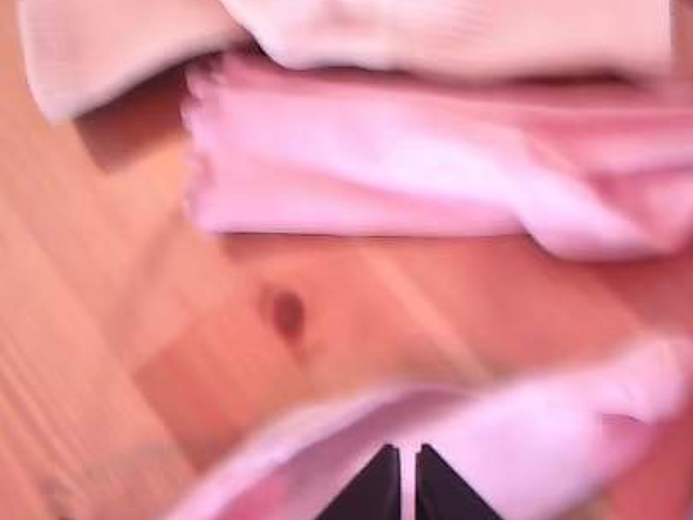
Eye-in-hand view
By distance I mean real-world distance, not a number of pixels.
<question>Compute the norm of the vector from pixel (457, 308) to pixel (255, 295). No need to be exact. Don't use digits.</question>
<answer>Seven centimetres</answer>
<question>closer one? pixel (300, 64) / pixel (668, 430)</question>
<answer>Pixel (668, 430)</answer>
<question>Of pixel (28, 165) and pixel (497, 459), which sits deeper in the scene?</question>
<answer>Pixel (28, 165)</answer>
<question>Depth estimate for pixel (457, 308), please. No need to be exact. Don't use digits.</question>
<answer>Twenty-five centimetres</answer>
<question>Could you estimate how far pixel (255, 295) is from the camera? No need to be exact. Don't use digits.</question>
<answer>Twenty-seven centimetres</answer>
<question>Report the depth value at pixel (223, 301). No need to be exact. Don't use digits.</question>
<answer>Twenty-seven centimetres</answer>
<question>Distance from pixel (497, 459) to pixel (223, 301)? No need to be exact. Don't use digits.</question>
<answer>Eleven centimetres</answer>
